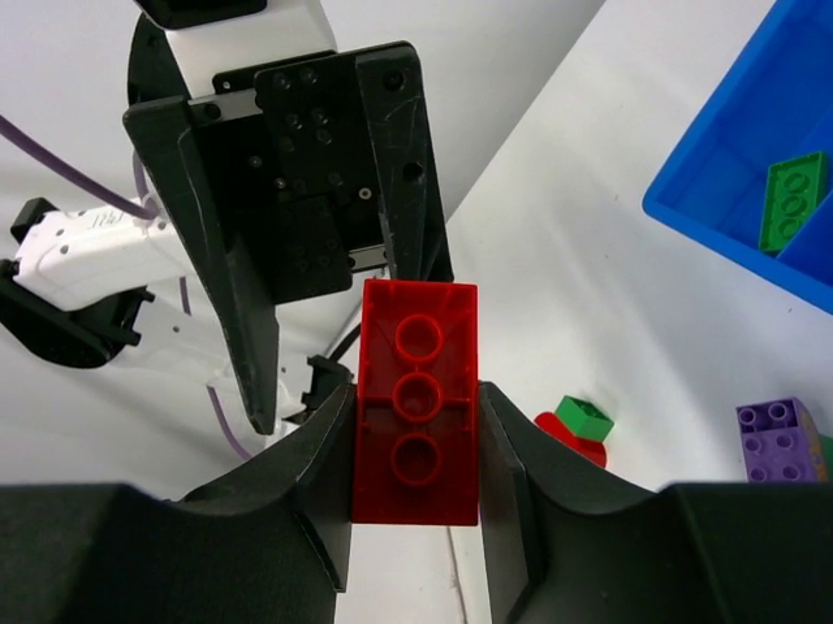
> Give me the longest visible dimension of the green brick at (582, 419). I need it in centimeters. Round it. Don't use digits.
Four centimetres.
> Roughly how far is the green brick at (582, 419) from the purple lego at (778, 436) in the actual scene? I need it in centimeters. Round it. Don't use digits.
Fifteen centimetres.
